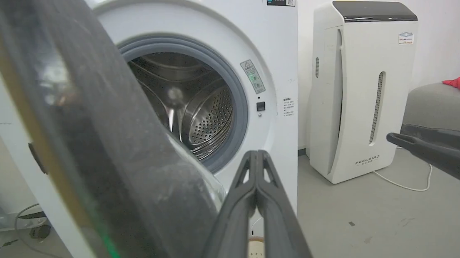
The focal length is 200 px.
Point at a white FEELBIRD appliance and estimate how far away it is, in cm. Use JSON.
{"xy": [365, 30], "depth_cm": 68.3}
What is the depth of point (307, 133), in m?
1.180
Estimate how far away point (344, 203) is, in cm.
84.9
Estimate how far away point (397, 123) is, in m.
0.913
